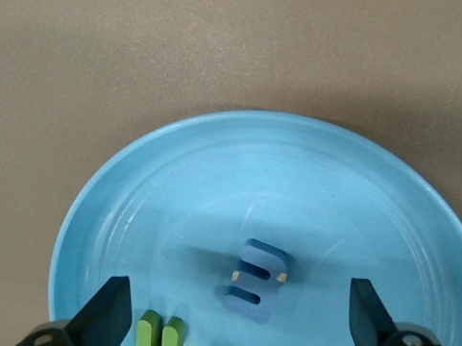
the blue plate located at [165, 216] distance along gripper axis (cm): 2.3
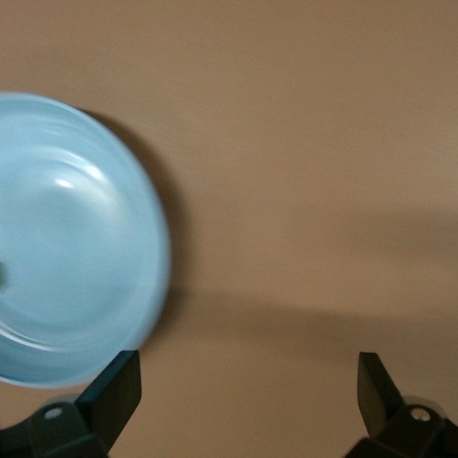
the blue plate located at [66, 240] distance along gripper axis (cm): 10.5
